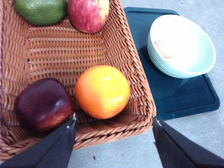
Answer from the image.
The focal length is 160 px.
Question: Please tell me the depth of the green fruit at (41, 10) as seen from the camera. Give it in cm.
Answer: ~25.1 cm

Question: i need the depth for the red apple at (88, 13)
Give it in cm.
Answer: ~25.7 cm

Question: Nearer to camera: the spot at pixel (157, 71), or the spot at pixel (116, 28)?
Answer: The spot at pixel (116, 28)

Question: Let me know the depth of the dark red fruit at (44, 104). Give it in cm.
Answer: ~17.9 cm

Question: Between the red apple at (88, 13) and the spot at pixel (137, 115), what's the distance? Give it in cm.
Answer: ~17.8 cm

